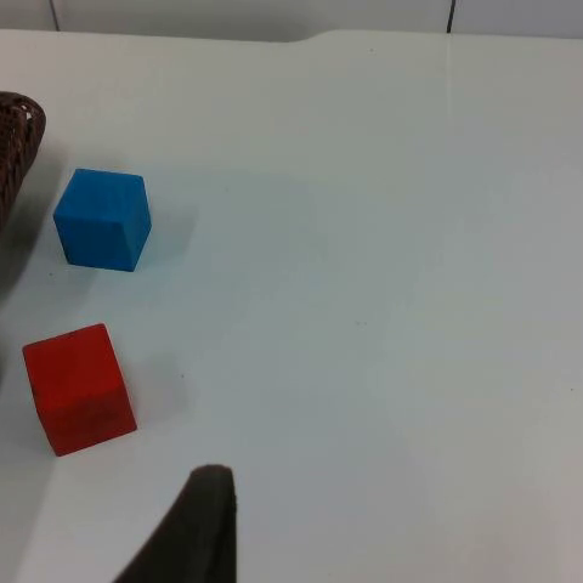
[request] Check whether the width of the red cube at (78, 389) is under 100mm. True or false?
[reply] true
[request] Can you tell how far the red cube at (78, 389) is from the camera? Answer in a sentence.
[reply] That's 401mm.
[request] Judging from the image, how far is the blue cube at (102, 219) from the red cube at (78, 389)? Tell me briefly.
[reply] Around 136mm.
